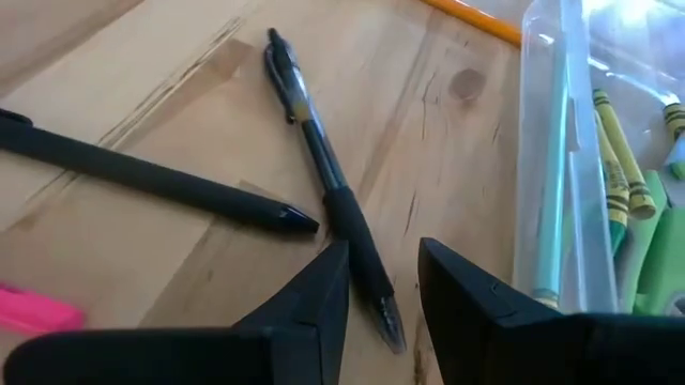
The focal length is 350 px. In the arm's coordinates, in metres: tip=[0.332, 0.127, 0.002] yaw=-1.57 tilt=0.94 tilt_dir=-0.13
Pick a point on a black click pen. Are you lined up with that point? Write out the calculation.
Black click pen: pixel (348, 214)
Spot straight below the gripper: (379, 259)
Error right in the picture ≈ -0.011 m
Error up in the picture ≈ 0.015 m
Picture right, in the arm's axes = (cos(yaw), sin(yaw)) = (cos(-1.57), sin(-1.57)) = (0.001, -1.000)
Picture up, in the arm's axes = (-sin(yaw), cos(yaw)) = (1.000, 0.001)
Move = error right × picture right + error up × picture up = -0.011 × (0.001, -1.000) + 0.015 × (1.000, 0.001) = (0.015, 0.011) m
Goal = tip + move = (0.332, 0.127) + (0.015, 0.011) = (0.347, 0.138) m
Length of the move = √(0.015² + 0.011²) = 0.019 m
Lined up (within 0.02 m)? 0.019 < 0.02, so yes
